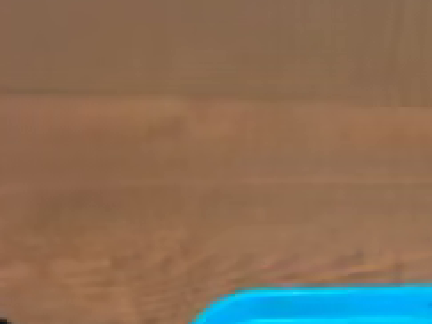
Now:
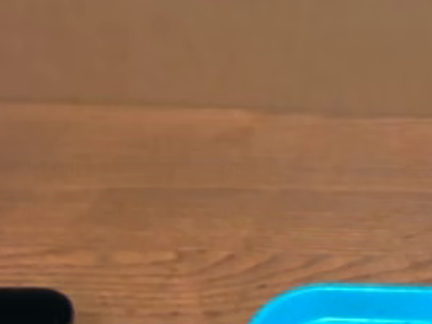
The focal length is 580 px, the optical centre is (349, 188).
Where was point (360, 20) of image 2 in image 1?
[286, 9]
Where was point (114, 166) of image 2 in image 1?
[45, 166]
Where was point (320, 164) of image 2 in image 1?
[251, 157]
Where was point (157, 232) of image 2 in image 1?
[93, 238]
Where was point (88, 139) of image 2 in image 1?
[15, 136]
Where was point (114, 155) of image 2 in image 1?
[44, 154]
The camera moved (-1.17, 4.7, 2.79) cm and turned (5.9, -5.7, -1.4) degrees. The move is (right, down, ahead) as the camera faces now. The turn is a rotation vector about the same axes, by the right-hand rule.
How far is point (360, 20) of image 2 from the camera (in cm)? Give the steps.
Same point in image 1: (286, 9)
Lens distortion: small
Corrected for the turn = (286, 9) rotated by (-5.9, 5.7, 1.4) degrees = (348, 73)
Disparity in y = 73 - 20 = 53 px
Pixels from centre = 73 - 188 = -115 px
Depth = (focal length · move down - pixels from centre · move ahead) / disparity = (580 · 4.7 - (-115) · 2.79) / 53 = (2726 - (-320.85)) / 53 = 3046.85 / 53 = 57.5 cm
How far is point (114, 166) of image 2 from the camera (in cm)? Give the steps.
Same point in image 1: (45, 166)
Lens distortion: small
Corrected for the turn = (45, 166) rotated by (-5.9, 5.7, 1.4) degrees = (115, 219)
Disparity in y = 219 - 166 = 53 px
Pixels from centre = 219 - 188 = 31 px
Depth = (focal length · move down - pixels from centre · move ahead) / disparity = (580 · 4.7 - 31 · 2.79) / 53 = (2726 - 86.49) / 53 = 2639.51 / 53 = 49.8 cm
